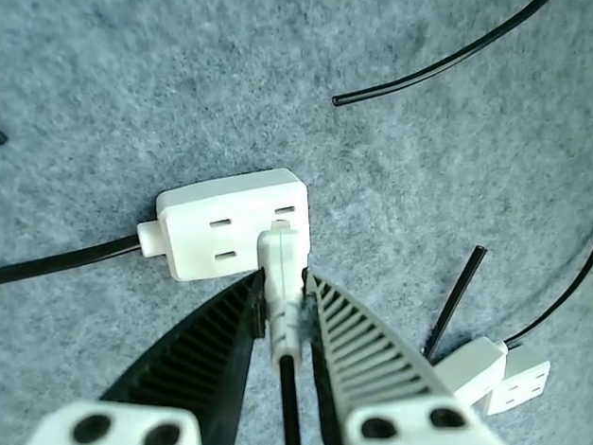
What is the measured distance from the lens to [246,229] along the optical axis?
0.15m

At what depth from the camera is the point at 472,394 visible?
9.59 inches

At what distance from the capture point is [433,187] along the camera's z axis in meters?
0.20

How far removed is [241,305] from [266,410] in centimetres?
11.8

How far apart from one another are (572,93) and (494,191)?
6.3 centimetres

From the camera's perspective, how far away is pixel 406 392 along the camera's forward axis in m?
0.08

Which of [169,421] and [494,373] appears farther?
[494,373]

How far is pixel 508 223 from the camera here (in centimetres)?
23.4

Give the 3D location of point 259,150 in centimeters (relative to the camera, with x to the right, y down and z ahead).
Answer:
(-1.3, -2.6, 15.5)

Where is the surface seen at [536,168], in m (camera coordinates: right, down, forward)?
(0.127, -0.029, 0.227)

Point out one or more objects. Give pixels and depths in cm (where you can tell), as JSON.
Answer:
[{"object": "outlet socket", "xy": [227, 220], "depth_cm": 14.4}, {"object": "plug", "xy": [278, 249]}]

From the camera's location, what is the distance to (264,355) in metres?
0.19

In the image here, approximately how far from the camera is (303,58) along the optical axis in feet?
0.49

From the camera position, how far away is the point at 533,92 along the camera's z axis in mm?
205

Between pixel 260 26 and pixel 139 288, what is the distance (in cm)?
10.0

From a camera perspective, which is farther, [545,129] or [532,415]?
[532,415]

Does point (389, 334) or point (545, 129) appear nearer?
point (389, 334)

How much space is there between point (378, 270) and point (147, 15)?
0.14 metres
